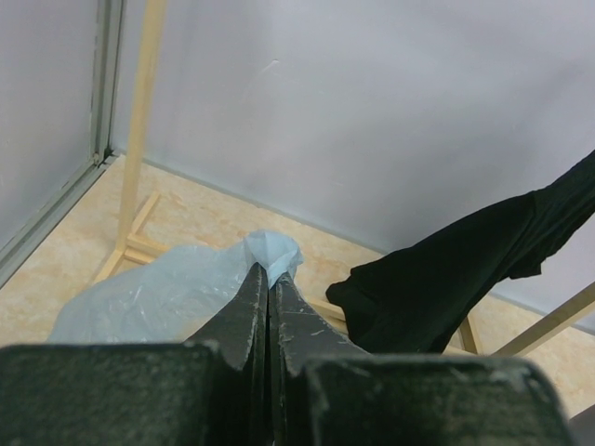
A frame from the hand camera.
What distance is the surface at (305, 201) from the camera at?
Answer:
0.792 metres
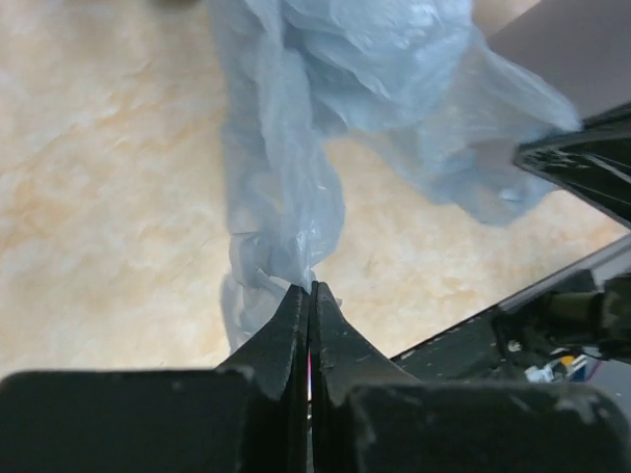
What distance is the surface at (396, 321) from the camera at?
Answer:
0.452 metres
